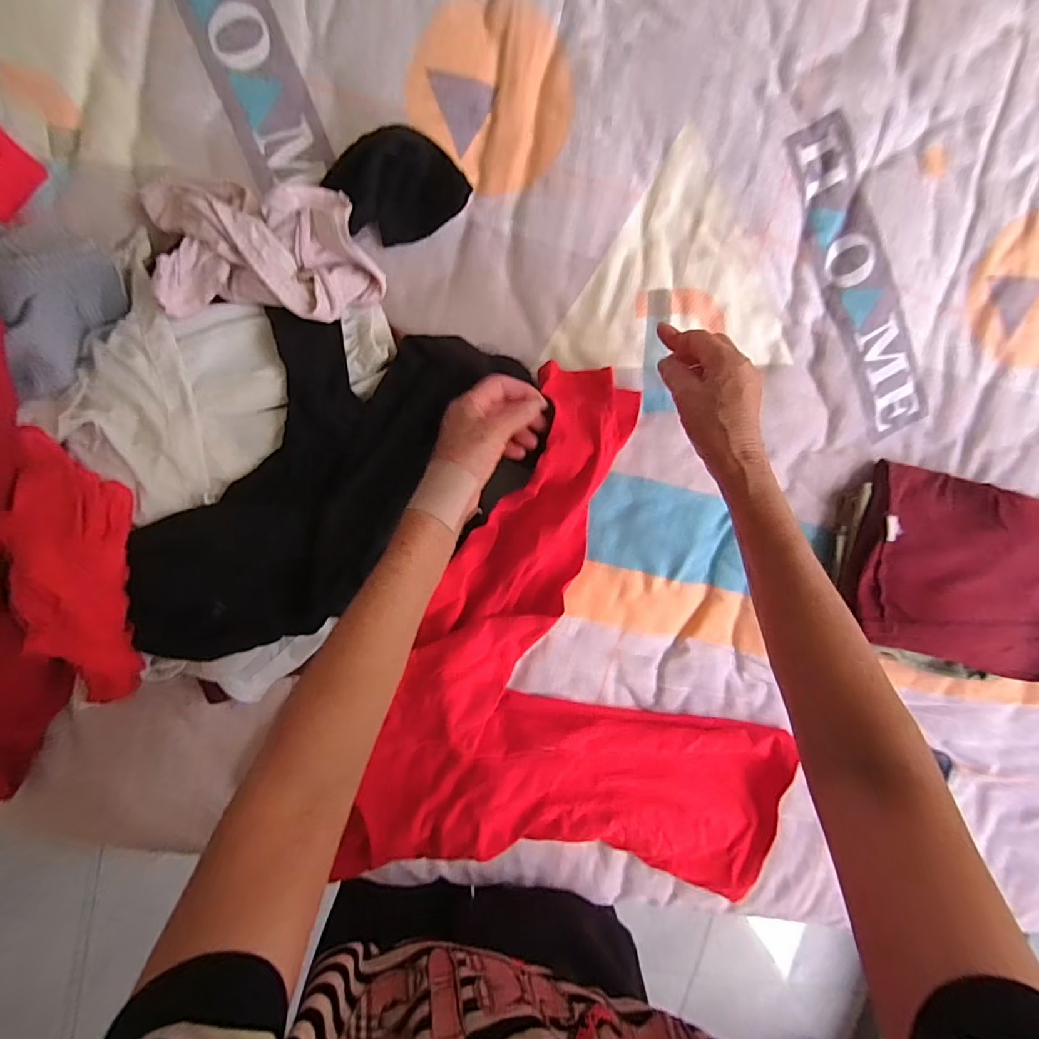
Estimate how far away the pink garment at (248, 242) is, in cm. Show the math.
Edge pixels: (151, 276), (386, 281)
Real span ≈ 19.1 cm
Apparent span = √((386 - 151)² + (281 - 276)²) = 235 px
Focal length ≈ 490 px
Distance from the camera = focal length × real span / apparent span = 490 × 19.1 / 235 = 39.8 cm
